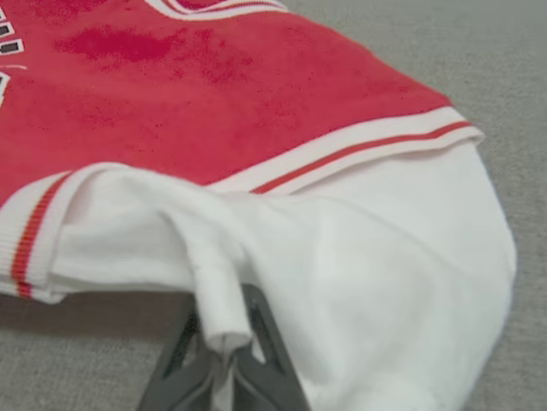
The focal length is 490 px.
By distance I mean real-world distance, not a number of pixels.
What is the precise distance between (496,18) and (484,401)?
22.4 cm

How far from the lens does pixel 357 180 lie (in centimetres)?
14.1

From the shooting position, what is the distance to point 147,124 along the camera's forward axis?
0.156m

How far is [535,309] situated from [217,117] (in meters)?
0.104

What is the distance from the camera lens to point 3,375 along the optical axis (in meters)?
0.107

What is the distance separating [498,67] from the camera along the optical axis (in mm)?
225

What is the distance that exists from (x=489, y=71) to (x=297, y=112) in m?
0.110

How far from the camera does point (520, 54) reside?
0.236m

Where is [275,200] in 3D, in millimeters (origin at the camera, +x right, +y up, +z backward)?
(0, 1, -127)

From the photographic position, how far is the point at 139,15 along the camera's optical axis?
0.202 meters

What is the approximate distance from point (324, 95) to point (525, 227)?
0.070 metres

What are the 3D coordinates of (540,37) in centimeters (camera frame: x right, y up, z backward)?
(12.8, 8.1, -25.4)

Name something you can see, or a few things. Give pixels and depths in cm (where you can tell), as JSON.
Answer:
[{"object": "garment", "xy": [79, 90], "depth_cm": 16.0}, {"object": "white sleeve", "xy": [378, 277]}]

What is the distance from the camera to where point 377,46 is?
23.3 centimetres

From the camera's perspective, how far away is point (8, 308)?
0.118 metres

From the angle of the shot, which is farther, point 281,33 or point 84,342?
point 281,33

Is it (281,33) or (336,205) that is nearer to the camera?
(336,205)
